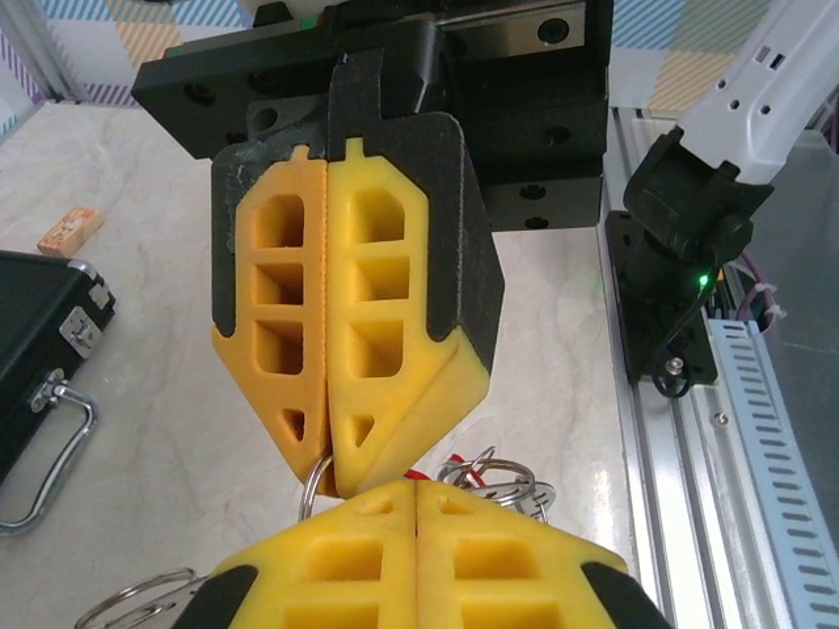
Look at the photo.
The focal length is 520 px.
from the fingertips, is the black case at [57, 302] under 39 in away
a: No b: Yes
b
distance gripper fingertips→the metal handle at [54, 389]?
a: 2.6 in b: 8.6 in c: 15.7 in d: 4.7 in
c
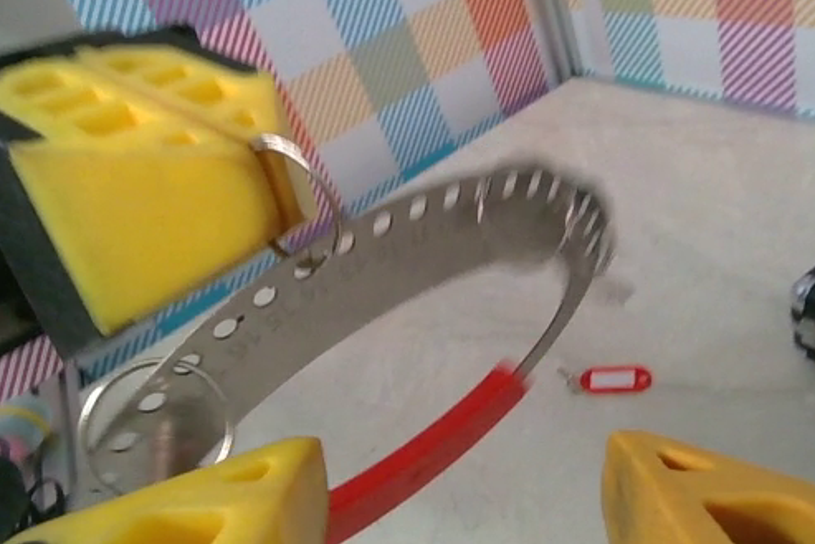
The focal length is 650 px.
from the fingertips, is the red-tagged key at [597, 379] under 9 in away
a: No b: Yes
a
